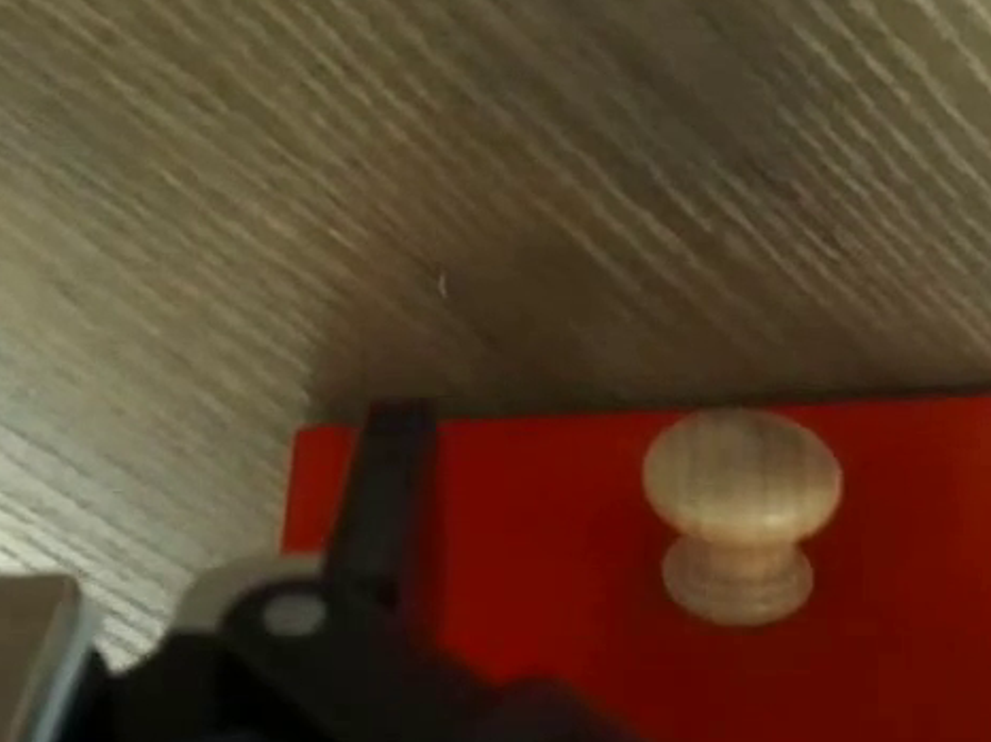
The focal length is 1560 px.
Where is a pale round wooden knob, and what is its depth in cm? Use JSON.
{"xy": [743, 473], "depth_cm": 19.2}
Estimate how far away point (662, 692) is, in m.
0.17
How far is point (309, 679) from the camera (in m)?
0.11
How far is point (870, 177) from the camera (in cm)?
22.8
